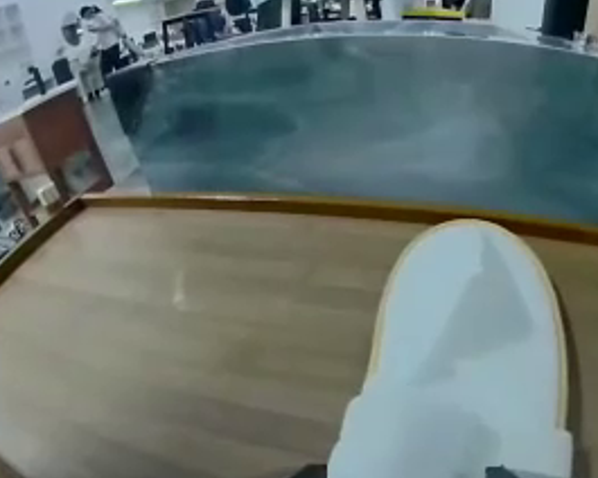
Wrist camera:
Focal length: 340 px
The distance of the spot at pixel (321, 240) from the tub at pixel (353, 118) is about 0.10 m.
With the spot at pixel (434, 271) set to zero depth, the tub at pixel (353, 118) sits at 0.10 m.
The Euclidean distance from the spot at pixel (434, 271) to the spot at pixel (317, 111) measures 0.17 m.
